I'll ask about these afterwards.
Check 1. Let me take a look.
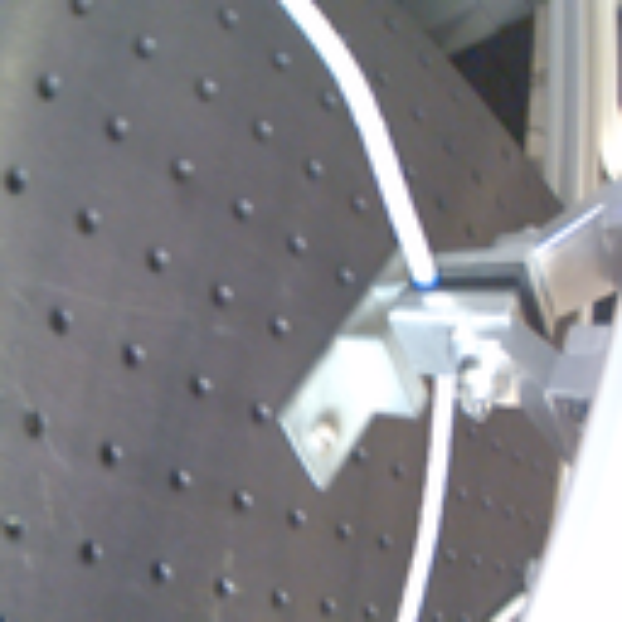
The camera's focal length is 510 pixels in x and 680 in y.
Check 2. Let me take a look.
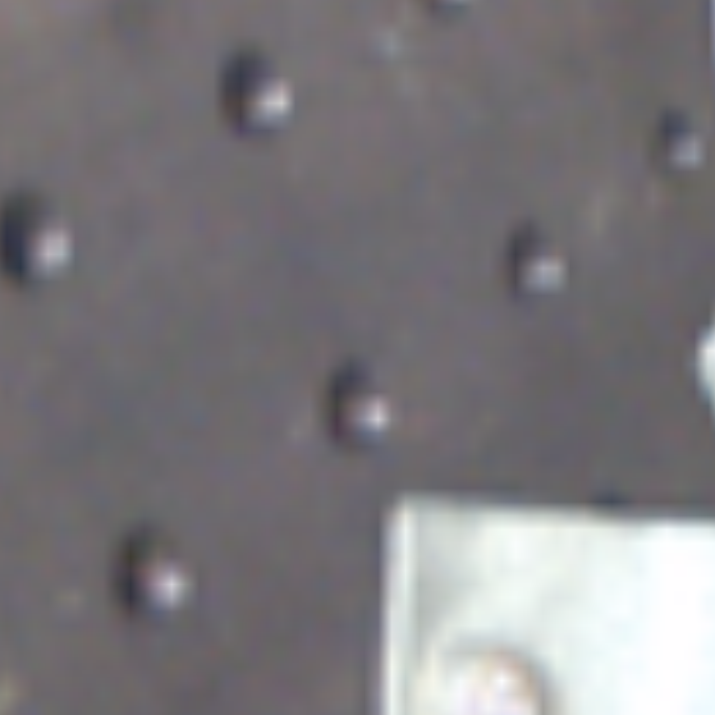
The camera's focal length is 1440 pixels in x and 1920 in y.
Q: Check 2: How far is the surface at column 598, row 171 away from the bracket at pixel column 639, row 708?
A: 5 cm
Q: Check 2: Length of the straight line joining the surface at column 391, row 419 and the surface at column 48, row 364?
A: 4 cm
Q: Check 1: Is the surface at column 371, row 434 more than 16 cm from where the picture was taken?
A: Yep
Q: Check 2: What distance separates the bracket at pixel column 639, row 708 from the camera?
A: 16 cm
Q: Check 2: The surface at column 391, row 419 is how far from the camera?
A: 14 cm
